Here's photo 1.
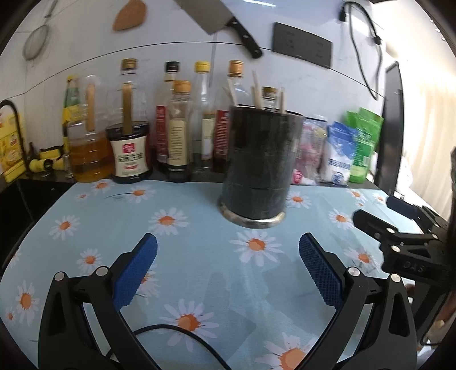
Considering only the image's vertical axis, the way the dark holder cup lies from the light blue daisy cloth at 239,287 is up.
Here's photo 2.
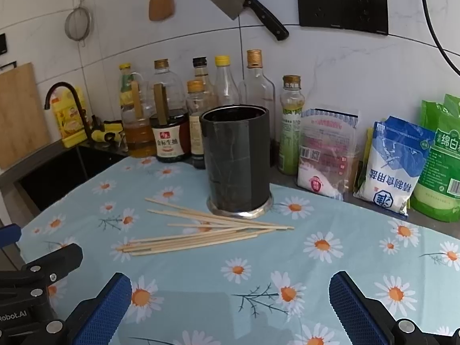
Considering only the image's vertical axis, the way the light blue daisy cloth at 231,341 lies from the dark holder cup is down.
